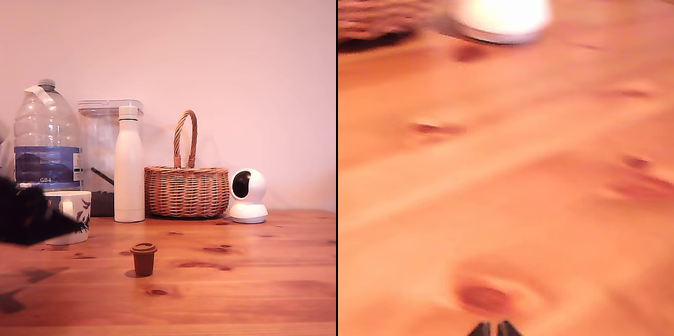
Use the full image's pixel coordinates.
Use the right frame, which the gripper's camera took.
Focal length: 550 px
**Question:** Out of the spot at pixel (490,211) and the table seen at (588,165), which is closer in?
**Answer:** the spot at pixel (490,211)

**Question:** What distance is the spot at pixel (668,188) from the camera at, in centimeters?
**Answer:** approximately 29.0 centimeters

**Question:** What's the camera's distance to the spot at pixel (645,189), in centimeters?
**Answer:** approximately 28.6 centimeters

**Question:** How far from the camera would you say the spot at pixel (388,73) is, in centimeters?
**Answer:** approximately 38.1 centimeters

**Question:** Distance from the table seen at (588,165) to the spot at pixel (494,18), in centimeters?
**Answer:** approximately 20.2 centimeters

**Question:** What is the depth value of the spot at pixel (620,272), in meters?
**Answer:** approximately 0.229 meters

